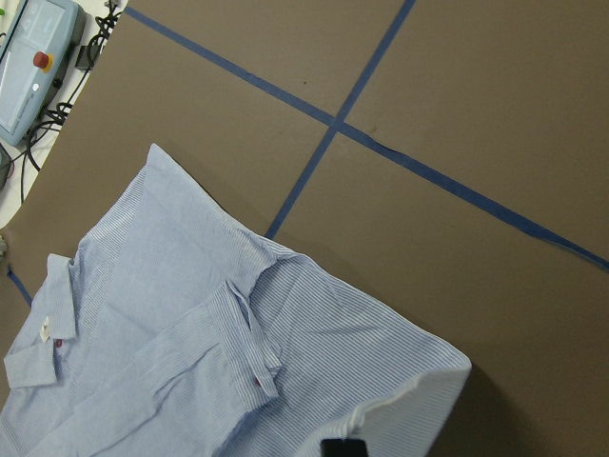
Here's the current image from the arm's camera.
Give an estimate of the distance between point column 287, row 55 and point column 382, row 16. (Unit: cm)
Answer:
10.2
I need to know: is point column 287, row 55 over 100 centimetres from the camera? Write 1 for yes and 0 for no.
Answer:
0
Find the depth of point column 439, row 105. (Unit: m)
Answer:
0.366
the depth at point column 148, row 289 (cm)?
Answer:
48.1
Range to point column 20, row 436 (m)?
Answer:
0.545
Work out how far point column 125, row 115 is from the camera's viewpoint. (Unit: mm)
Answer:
567
